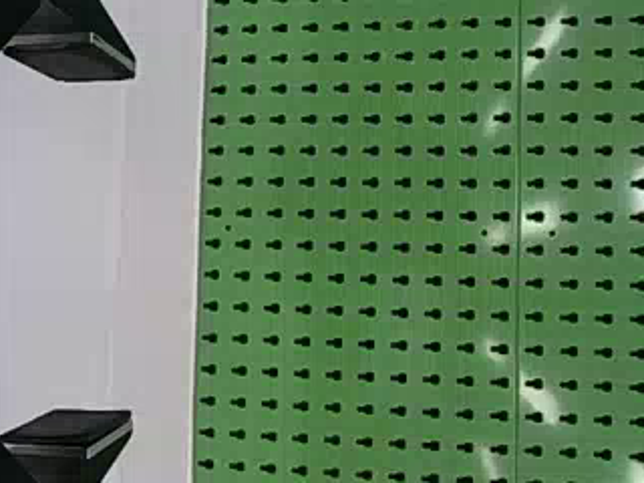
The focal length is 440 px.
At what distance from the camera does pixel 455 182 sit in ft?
2.077

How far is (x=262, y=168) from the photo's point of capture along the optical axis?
0.697 metres

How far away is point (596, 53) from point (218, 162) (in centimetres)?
58.1

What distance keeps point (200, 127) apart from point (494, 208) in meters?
0.466

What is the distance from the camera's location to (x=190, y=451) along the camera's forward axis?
2.223 ft

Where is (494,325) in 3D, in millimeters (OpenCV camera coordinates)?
(253, 123, 623)

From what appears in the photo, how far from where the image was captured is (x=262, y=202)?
68.9 cm

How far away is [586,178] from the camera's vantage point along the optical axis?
1.970ft

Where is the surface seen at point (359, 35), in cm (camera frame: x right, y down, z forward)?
(5.5, -30.2, 63.4)

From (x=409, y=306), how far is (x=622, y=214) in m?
0.334

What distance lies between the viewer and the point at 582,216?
23.84 inches

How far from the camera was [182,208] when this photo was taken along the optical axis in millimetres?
664

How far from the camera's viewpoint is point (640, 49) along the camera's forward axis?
1.866 ft

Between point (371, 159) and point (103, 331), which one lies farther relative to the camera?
point (371, 159)

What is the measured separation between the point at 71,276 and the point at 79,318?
0.055m

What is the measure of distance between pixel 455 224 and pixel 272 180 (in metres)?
0.291

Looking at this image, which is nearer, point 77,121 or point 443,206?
point 77,121

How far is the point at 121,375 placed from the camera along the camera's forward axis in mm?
625

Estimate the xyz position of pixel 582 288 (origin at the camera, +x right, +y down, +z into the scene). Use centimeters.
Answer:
(37.7, 6.8, 60.3)

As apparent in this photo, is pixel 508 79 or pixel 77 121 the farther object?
pixel 508 79

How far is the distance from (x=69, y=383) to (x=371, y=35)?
1.994 feet
